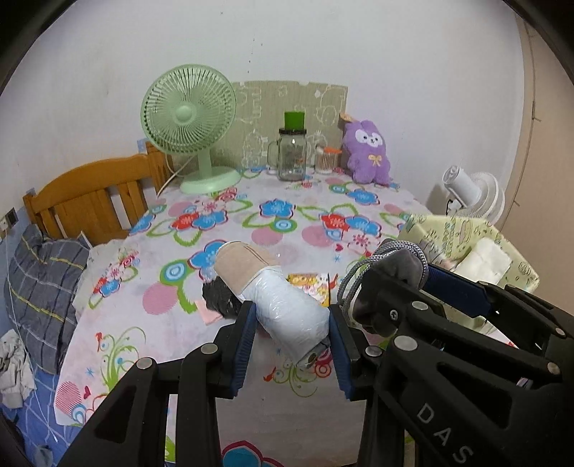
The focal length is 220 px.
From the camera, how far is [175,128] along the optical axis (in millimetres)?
360

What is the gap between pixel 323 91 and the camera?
536mm

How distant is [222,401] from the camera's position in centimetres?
16.6

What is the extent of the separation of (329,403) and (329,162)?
59.8cm

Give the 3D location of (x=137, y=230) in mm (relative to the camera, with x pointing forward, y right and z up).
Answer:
(384, -319, 43)

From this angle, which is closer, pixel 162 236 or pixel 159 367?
pixel 159 367

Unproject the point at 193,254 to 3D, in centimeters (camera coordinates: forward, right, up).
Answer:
(33.1, -15.3, -0.6)

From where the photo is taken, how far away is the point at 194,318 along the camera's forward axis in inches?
9.40

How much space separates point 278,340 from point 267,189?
46.5 cm

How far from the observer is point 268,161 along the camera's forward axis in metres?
0.661

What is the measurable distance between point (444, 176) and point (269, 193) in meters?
0.668

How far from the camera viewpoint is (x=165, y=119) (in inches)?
13.49

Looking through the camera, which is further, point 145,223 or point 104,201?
point 104,201

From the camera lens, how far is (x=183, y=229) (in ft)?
1.270

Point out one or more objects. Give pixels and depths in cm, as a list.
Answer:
- yellow cartoon packet [308,283]: 25.4 cm
- flowered tablecloth [273,230]: 38.6 cm

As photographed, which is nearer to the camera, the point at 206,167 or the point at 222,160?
the point at 206,167

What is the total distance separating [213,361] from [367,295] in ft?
0.269

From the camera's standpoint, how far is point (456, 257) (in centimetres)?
28.9
